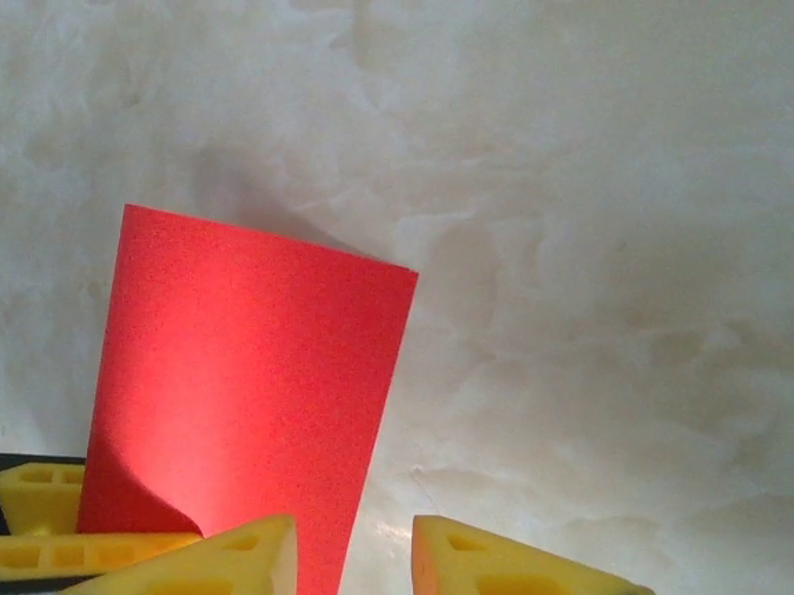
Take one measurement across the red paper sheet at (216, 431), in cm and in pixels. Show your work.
Actual span ≈ 8.3 cm
Edges: (95, 401), (366, 468)
Span in the image = √((366 − 95)² + (468 − 401)²) = 279 px
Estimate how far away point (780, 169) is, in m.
0.098
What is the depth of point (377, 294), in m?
0.144
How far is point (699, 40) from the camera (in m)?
0.104
